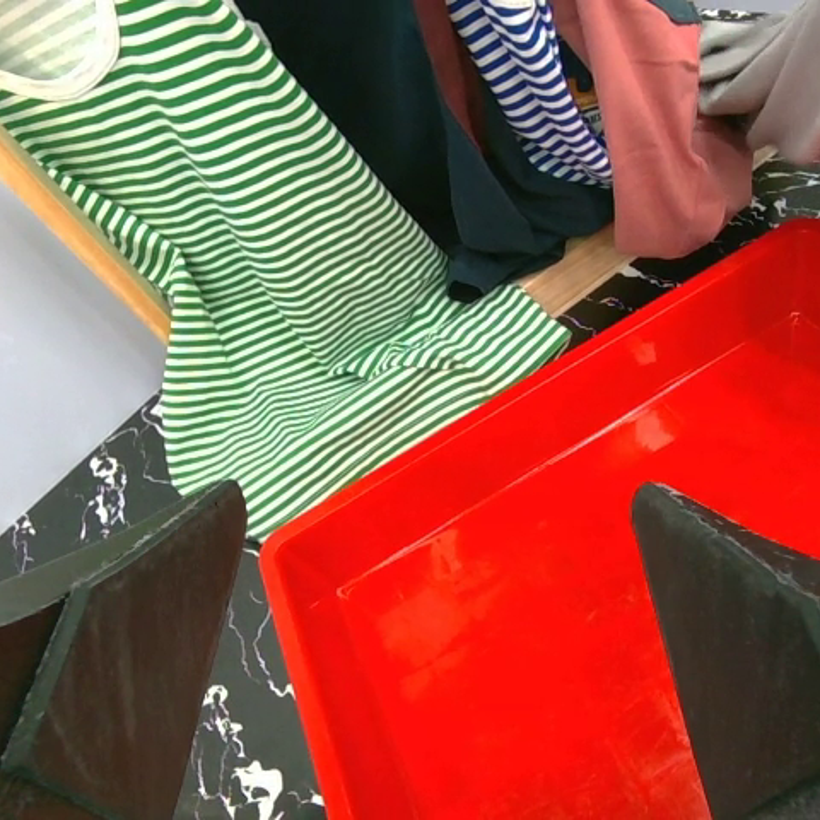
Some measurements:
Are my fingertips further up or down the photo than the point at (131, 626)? Up
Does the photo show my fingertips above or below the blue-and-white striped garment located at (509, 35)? Below
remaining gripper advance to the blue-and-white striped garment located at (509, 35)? Approximately 29.1cm
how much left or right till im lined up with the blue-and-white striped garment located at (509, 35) 2.9cm to the right
